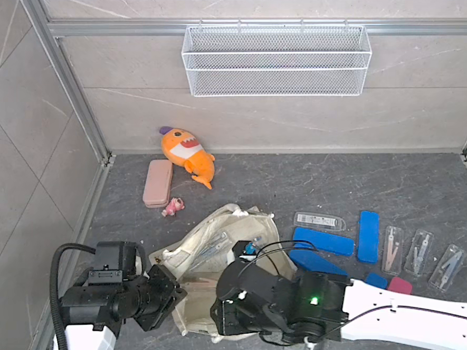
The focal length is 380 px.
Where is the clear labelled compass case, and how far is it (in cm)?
(325, 221), 103.9 cm
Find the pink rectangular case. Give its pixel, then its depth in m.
(158, 182), 1.126 m
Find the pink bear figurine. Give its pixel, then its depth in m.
(175, 205), 1.073 m
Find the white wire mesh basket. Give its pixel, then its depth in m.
(272, 65), 0.901 m
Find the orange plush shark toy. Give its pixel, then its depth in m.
(181, 148), 1.126 m
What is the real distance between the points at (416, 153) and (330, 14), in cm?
54.5
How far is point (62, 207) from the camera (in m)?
1.036
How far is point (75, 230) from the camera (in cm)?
111.1
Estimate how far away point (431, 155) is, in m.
1.227
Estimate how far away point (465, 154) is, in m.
1.260
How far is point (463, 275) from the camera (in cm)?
96.7
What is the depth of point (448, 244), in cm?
101.3
